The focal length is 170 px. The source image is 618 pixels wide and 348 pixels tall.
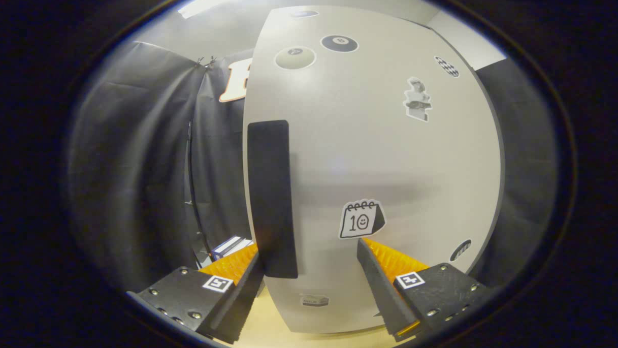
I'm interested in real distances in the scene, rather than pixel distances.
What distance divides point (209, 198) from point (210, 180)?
9.0cm

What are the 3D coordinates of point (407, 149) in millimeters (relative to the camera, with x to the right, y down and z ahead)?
(92, -27, 135)

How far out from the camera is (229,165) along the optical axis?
0.64 meters

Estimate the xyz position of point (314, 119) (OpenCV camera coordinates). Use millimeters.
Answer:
(4, -55, 138)

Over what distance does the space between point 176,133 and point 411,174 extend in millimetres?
842

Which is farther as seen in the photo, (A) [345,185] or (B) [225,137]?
(B) [225,137]

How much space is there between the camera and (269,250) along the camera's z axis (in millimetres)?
120

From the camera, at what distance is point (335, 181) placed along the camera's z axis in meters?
0.14

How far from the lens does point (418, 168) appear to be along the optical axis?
0.442 feet

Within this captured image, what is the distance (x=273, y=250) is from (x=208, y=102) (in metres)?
0.83

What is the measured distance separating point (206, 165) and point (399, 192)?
2.380 ft

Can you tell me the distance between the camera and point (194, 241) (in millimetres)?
609

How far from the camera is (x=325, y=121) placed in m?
0.14

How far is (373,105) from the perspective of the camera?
5.31 inches

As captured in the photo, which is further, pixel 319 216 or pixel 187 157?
pixel 187 157

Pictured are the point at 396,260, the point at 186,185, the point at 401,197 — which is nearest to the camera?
the point at 396,260

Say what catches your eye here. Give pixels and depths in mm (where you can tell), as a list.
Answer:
- pale grey cabinet door (372,156): 137 mm
- tall dark handle (271,199): 118 mm
- small calendar sticker (362,219)

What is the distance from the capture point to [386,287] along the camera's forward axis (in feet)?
0.22
